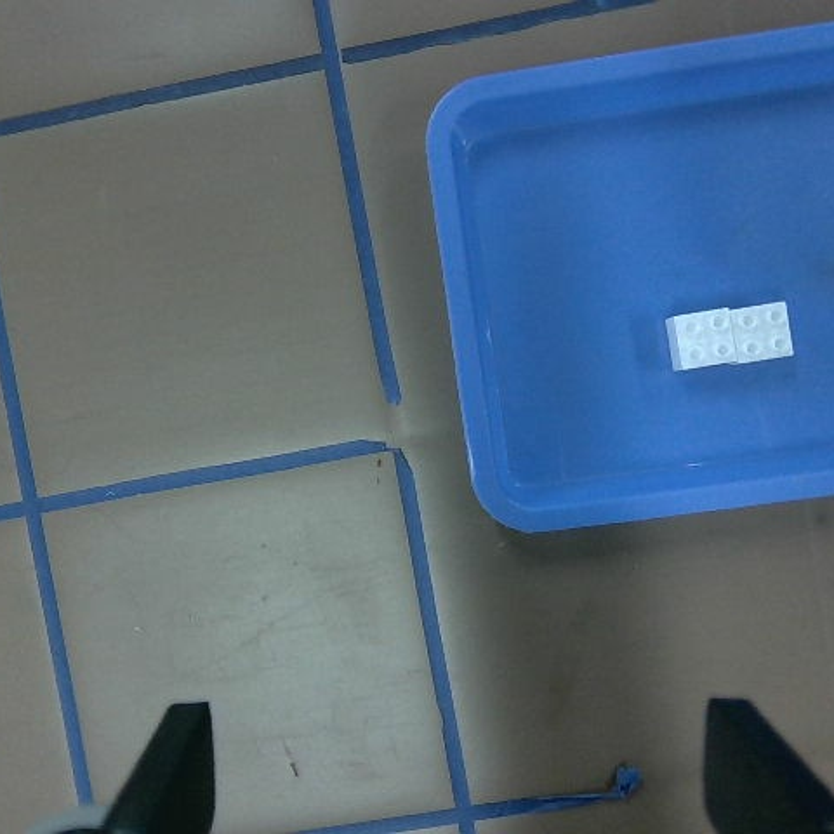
<question>Should the end effector go left or right so it's aligned with the white block located at (761, 329)?
A. left B. right</question>
<answer>B</answer>
<question>Lateral offset direction of the blue tray located at (622, 191) relative to the TCP: left or right?
A. left B. right</question>
<answer>B</answer>
<question>Would the hand remain short of the blue tray located at (622, 191) following a 700 millimetres forward move along its axis?
A. Yes B. No</question>
<answer>B</answer>
